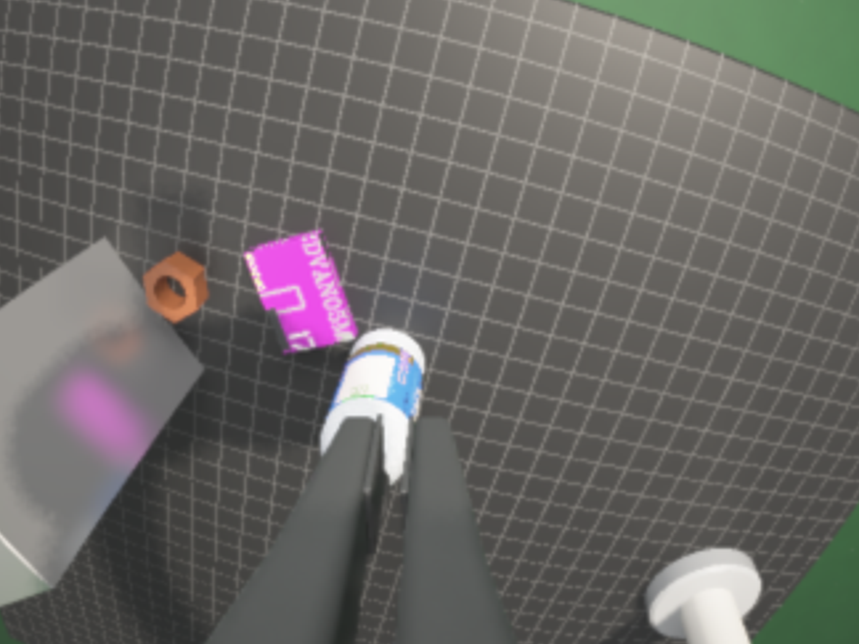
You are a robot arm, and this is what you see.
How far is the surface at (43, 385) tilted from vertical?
0°
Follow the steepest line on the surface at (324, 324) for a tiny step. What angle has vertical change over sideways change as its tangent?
0°
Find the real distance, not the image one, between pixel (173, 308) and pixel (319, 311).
3 inches
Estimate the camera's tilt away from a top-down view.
27°
